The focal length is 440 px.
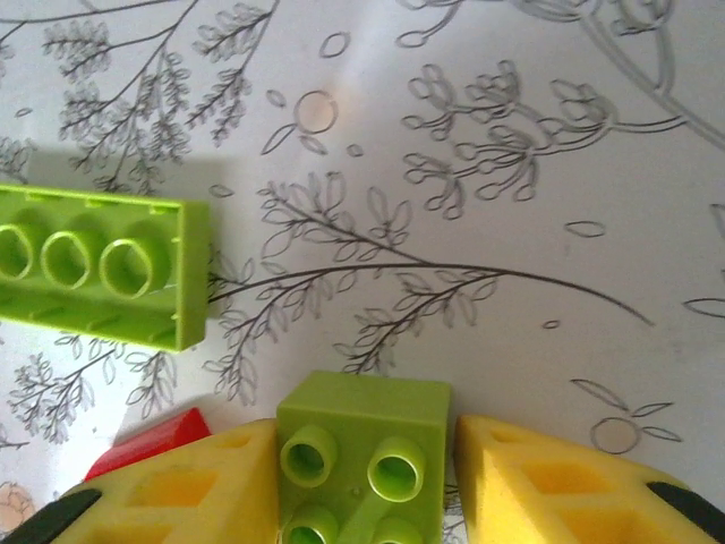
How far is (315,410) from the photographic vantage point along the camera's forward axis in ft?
0.270

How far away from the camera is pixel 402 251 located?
3.64 inches

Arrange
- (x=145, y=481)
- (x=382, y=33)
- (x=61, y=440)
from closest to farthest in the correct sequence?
1. (x=145, y=481)
2. (x=382, y=33)
3. (x=61, y=440)

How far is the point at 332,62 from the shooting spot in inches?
3.57

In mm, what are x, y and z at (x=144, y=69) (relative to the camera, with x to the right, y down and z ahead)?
(-51, -46, 101)

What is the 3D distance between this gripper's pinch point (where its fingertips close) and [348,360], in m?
0.017

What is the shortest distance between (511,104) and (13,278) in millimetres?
116

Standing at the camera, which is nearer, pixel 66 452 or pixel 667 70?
pixel 667 70

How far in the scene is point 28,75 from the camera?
108 mm

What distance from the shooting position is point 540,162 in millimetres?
84

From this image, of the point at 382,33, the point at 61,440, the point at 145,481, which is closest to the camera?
the point at 145,481

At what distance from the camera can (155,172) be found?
0.340 feet

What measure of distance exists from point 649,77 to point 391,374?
2.95 inches

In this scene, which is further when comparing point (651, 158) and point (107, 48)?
point (107, 48)

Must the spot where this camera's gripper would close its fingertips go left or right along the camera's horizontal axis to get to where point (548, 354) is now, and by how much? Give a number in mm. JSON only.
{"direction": "right", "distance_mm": 35}

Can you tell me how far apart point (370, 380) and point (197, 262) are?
0.148ft

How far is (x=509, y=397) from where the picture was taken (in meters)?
0.091

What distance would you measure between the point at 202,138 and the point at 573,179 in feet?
0.259

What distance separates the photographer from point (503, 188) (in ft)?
0.282

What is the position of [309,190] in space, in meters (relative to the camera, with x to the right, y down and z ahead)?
(-0.012, -0.017, 0.095)

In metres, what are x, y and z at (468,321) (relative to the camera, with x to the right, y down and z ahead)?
(0.021, 0.010, 0.091)

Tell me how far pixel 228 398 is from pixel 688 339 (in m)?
0.099

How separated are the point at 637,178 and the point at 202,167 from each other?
0.294 feet

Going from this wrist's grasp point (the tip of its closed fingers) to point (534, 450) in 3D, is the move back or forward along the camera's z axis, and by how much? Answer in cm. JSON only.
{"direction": "back", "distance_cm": 2.0}

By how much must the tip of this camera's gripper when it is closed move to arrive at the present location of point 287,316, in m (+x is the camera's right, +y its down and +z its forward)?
(-0.019, -0.025, 0.007)

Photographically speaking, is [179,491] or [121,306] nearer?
[179,491]

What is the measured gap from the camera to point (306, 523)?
0.083 m
